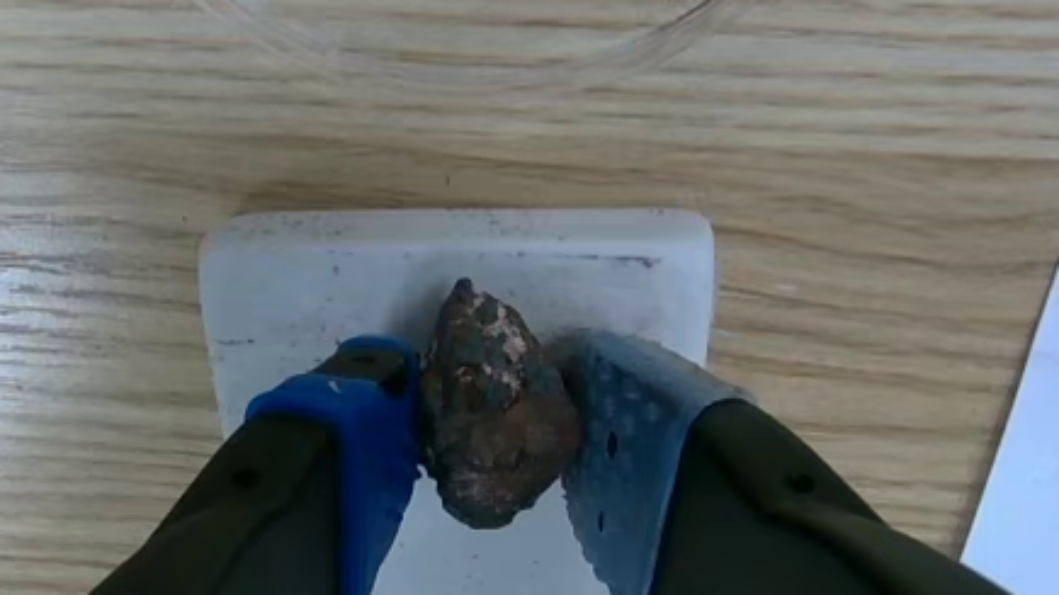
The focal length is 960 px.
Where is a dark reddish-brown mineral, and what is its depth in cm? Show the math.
Pixel: (496, 414)
Edge pixels: (421, 431), (557, 367)
Apparent span = √((557 − 421)² + (431 − 367)²) = 150 px
Real span ≈ 2.0 cm
Distance from the camera = focal length × real span ÷ apparent span = 960 × 2.0 ÷ 150 = 12.8 cm
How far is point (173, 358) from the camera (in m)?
0.127
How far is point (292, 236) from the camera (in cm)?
11.0
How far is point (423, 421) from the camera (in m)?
0.131
